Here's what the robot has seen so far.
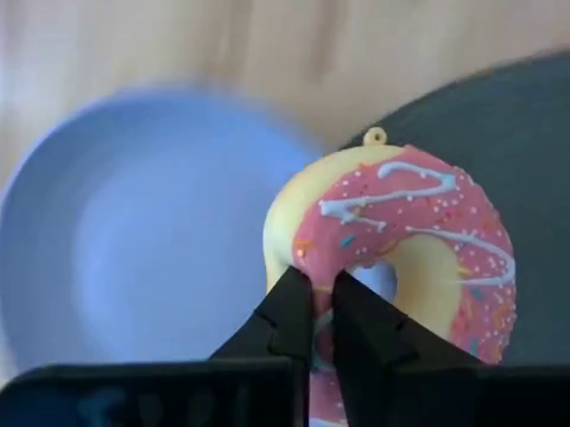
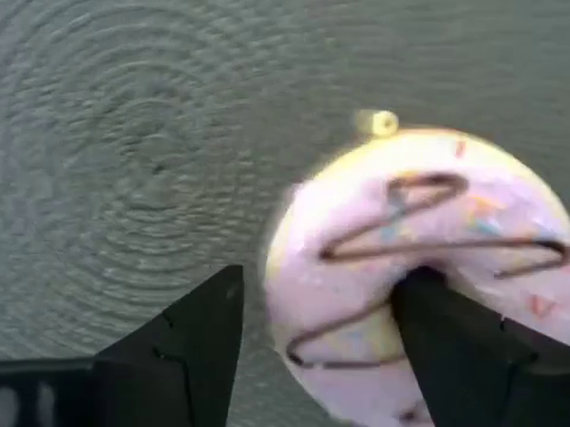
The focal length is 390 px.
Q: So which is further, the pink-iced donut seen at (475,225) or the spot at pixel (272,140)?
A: the spot at pixel (272,140)
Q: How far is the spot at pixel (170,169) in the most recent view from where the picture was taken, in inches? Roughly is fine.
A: 5 inches
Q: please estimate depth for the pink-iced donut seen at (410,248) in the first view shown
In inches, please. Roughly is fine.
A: 4 inches
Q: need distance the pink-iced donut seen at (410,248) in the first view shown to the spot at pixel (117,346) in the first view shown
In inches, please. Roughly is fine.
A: 7 inches
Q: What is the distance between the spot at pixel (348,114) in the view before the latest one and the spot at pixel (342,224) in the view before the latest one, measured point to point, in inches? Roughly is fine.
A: 4 inches
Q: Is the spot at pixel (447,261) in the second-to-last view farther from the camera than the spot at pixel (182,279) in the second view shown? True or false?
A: false
